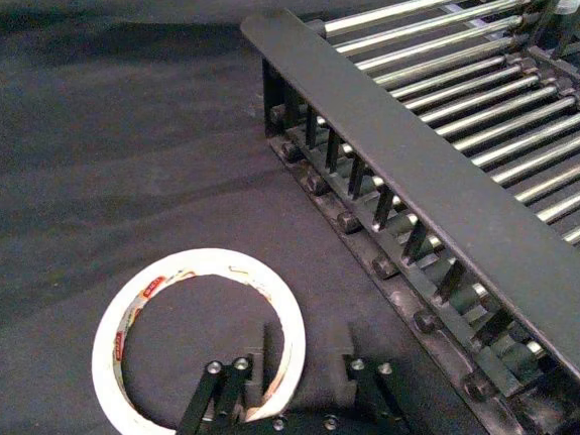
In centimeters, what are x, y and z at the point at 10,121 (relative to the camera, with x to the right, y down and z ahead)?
(-20.6, -7.1, 28.5)

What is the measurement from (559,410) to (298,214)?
0.472 feet

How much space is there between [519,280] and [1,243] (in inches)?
9.67

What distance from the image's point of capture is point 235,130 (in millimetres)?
276

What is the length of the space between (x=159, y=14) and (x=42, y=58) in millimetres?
121

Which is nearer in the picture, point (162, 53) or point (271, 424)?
point (271, 424)

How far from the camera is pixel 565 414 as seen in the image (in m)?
0.13

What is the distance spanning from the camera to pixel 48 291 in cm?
19.6

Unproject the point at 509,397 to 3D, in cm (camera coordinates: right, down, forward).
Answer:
(7.8, 6.4, 14.2)

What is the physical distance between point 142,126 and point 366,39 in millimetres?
163

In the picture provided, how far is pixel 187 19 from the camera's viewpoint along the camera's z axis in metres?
0.39

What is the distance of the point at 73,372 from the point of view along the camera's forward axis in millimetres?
170

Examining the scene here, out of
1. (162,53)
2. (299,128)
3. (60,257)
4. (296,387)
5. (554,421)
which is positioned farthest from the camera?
(162,53)

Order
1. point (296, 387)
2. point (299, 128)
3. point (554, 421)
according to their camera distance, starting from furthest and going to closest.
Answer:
point (299, 128), point (296, 387), point (554, 421)

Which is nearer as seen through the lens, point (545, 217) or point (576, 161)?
point (545, 217)

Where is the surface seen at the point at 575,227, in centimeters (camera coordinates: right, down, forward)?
(15.6, 0.5, 21.8)

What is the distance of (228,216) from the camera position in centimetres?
22.7

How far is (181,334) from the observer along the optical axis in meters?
0.18

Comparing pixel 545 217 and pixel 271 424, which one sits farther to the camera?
pixel 545 217

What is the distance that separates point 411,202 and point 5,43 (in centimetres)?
41.5

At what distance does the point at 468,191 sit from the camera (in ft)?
0.41

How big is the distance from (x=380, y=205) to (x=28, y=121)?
0.864 feet

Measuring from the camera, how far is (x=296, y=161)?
0.25 meters
